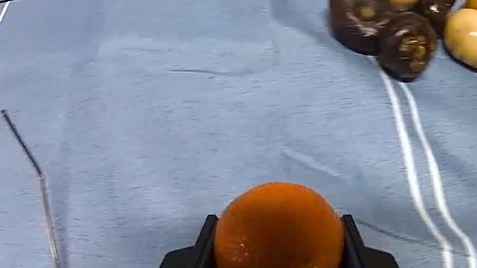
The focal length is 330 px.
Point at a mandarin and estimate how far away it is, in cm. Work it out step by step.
Pixel: (279, 237)
Endpoints: (213, 248), (342, 248)
Size in pixels = 342 - 213 = 129 px
True size ≈ 3.9 cm
Distance = focal length × true size / size in pixels = 330 × 3.9 / 129 = 10.0 cm
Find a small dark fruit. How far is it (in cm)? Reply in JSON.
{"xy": [360, 14], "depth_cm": 19.4}
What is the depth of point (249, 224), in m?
0.094
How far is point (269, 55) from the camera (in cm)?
19.1
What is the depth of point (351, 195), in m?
0.157
